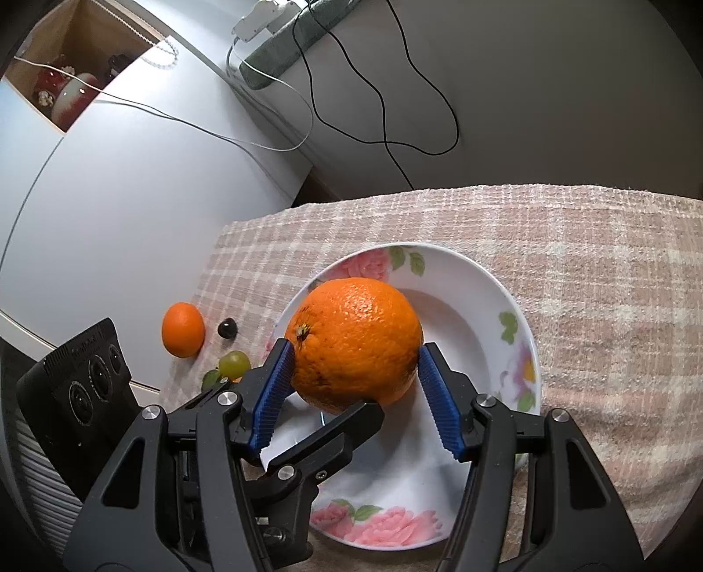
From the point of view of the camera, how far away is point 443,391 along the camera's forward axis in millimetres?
82

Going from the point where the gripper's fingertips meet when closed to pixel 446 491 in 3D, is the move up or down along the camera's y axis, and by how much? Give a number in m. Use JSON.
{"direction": "down", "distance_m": 0.063}

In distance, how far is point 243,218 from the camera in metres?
0.522

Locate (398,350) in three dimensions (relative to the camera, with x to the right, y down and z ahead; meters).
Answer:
(0.019, 0.030, 0.109)

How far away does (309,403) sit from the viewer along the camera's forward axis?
0.390 feet

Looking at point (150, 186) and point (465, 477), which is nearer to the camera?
point (465, 477)

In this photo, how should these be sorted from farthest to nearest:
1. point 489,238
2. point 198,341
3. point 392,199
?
point 198,341 > point 392,199 > point 489,238

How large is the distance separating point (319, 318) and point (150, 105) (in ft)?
1.774

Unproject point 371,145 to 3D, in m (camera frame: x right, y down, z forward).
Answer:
(0.038, -0.270, 0.509)

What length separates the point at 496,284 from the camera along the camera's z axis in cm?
11.5

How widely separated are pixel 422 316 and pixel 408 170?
473 mm

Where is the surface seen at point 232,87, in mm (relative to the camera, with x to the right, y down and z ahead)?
(-266, -420, 445)

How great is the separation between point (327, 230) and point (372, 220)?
53 mm

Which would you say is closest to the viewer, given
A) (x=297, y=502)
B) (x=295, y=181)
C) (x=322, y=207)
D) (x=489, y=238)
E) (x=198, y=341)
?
(x=297, y=502)

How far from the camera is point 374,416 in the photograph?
10.5 centimetres

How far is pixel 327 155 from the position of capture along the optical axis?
0.587 meters

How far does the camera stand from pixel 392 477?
12.0cm

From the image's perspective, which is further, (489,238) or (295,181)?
(295,181)

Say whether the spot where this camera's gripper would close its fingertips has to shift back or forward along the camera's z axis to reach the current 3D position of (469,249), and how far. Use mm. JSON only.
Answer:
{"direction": "forward", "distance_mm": 40}

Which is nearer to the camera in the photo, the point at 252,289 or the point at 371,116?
the point at 252,289

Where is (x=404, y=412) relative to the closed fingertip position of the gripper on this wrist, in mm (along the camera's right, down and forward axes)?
(28, 40, 10)

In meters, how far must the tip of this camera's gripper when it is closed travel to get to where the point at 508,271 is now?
0.104

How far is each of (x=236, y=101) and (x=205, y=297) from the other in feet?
1.399

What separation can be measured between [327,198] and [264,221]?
0.406 meters

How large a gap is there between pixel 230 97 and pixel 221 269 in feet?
1.286

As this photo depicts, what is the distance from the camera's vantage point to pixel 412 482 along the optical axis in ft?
0.364

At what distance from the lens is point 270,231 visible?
334 mm
